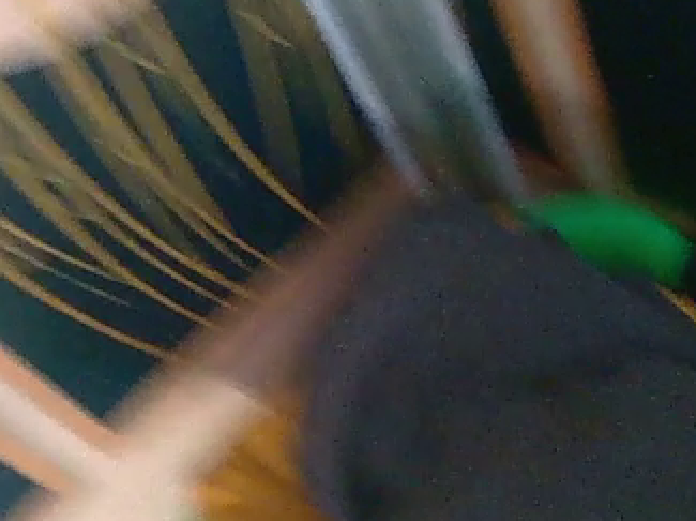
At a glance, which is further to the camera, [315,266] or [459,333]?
[315,266]

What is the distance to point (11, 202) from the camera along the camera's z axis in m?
0.347

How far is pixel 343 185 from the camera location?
0.447 meters

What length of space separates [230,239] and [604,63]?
0.613 ft

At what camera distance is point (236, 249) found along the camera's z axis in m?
0.424

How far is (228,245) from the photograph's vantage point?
1.379 feet

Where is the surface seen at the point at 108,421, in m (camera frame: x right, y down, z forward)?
(-0.123, 0.082, 0.420)

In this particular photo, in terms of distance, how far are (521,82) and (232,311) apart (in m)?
0.180

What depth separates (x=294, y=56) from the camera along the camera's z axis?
0.400 m

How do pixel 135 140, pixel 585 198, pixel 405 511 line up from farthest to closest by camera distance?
pixel 585 198
pixel 135 140
pixel 405 511

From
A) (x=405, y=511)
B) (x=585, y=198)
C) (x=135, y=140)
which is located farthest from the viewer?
(x=585, y=198)

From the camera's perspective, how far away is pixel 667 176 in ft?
1.229

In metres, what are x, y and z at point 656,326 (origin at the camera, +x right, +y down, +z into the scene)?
(0.112, 0.025, 0.317)

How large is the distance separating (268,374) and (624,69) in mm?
235

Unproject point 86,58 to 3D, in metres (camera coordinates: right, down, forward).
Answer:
(-0.106, -0.082, 0.342)

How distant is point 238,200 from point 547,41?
0.513 feet

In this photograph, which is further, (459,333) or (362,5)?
(362,5)

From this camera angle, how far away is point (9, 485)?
40.0 centimetres

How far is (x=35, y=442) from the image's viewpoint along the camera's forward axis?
0.398 metres

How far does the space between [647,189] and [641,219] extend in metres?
0.014

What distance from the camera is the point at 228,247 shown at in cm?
42.1

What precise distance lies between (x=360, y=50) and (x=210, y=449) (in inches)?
8.84

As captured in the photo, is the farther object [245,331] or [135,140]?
[245,331]
